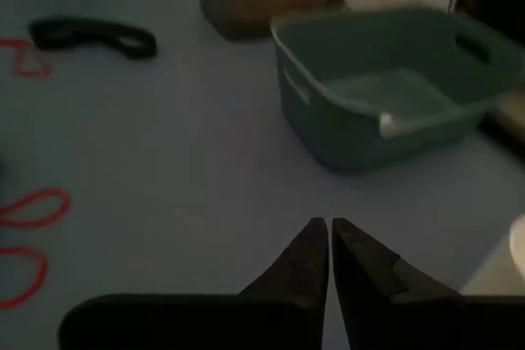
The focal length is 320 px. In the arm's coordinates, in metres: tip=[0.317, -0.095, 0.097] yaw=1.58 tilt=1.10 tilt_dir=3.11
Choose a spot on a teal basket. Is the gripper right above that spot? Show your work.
Teal basket: at (396, 97)
Going straight down, the gripper lands at: (307, 328)
Offset right in the image: about 0.100 m
Offset up in the image: about 0.240 m
Image right, in the arm's axes = (cos(yaw), sin(yaw)) = (cos(1.58), sin(1.58)) = (-0.009, 1.000)
Image up, in the arm's axes = (-sin(yaw), cos(yaw)) = (-1.000, -0.009)
Move = offset right * image right + offset up * image up = 0.100 * (-0.009, 1.000) + 0.240 * (-1.000, -0.009) = (-0.241, 0.098) m
Target = tip + move = (0.317, -0.095) + (-0.241, 0.098) = (0.076, 0.003) m
Distance to move = sqrt((-0.241)^2 + 0.098^2) = 0.260 m
Lined up (within 0.02 m)? 0.260 >= 0.02, so no
